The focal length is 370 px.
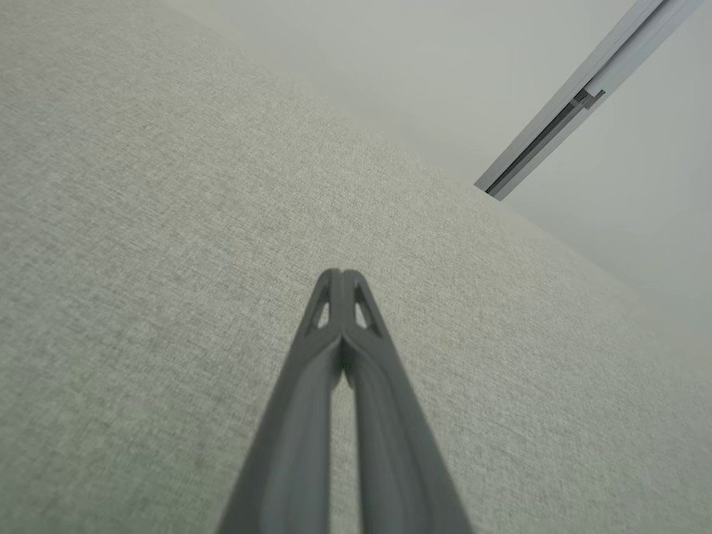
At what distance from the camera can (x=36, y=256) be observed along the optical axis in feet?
0.426

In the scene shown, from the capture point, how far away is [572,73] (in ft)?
1.845

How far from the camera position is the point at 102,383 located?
0.117 m

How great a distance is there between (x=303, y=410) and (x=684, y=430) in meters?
0.331

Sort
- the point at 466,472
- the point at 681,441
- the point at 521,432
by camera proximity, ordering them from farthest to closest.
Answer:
the point at 681,441 > the point at 521,432 > the point at 466,472

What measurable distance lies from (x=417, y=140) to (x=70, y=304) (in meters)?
0.651

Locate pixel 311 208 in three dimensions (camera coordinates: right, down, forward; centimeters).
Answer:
(-2.7, -3.6, 22.0)

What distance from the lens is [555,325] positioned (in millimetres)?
262

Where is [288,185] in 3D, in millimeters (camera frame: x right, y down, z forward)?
(-42, -51, 225)

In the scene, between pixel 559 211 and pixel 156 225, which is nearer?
pixel 156 225

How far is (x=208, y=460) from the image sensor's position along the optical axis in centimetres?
11.8

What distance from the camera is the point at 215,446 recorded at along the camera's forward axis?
122 millimetres

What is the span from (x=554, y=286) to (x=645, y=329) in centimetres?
12.0

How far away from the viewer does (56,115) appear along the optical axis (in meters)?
0.176

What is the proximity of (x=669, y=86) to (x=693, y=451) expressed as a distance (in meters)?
0.582

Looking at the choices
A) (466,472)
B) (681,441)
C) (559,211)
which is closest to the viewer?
(466,472)

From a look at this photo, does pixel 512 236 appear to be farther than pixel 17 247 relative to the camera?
Yes

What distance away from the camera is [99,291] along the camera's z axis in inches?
5.24

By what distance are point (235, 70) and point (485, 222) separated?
0.843 ft

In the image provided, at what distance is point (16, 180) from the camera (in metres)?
0.144

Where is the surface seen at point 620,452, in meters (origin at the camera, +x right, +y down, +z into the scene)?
(0.155, 0.108, 0.211)

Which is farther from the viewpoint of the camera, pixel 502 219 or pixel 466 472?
pixel 502 219

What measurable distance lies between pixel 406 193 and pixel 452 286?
0.094 m
